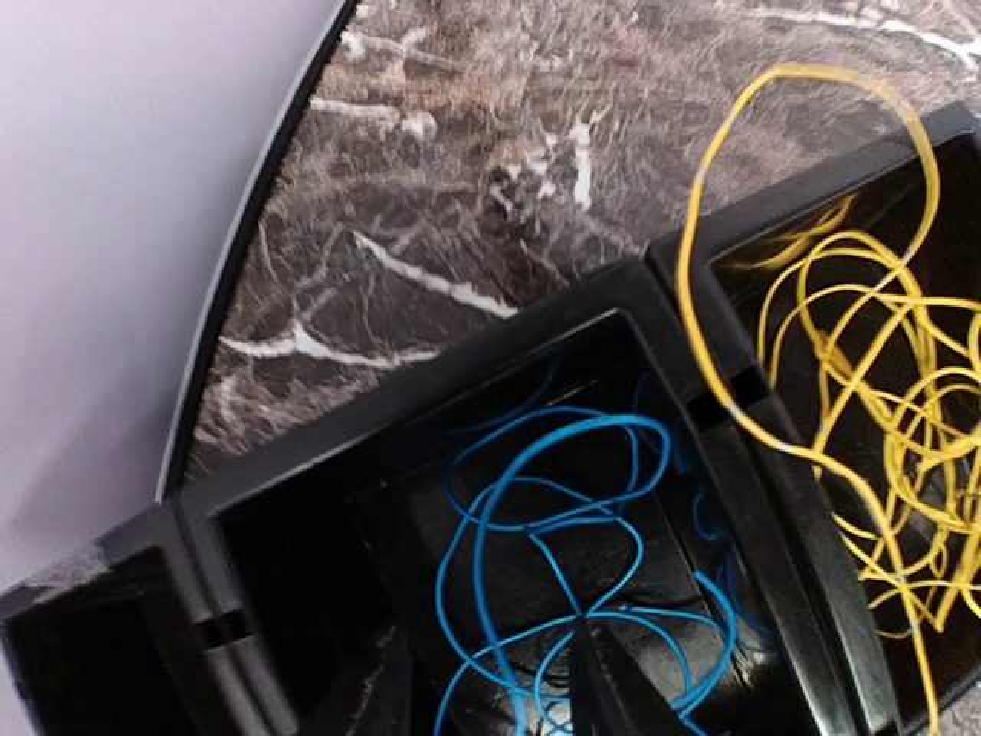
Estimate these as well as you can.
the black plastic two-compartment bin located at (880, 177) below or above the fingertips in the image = above
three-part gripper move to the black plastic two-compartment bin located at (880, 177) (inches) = 3.7 to the right; 3.6 up; 1.7 forward
